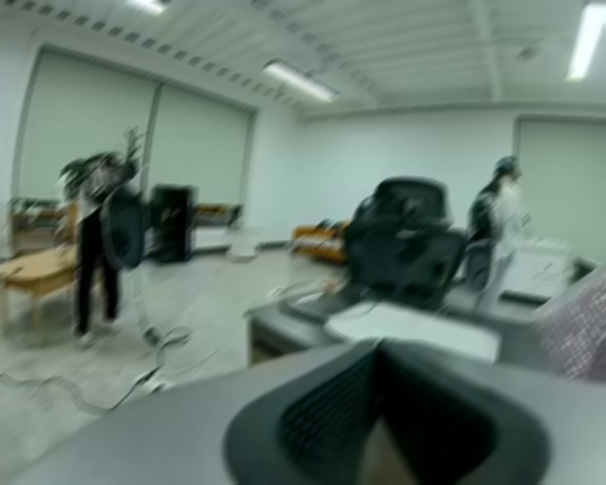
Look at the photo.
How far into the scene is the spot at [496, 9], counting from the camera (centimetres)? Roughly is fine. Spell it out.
one hundred thirty-three centimetres
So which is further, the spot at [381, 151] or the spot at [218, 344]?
the spot at [381, 151]
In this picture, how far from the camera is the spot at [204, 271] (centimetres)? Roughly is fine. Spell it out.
three hundred sixty-four centimetres
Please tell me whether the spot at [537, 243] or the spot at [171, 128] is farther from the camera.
the spot at [171, 128]
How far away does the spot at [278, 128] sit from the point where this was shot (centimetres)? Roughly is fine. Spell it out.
four hundred ninety-three centimetres
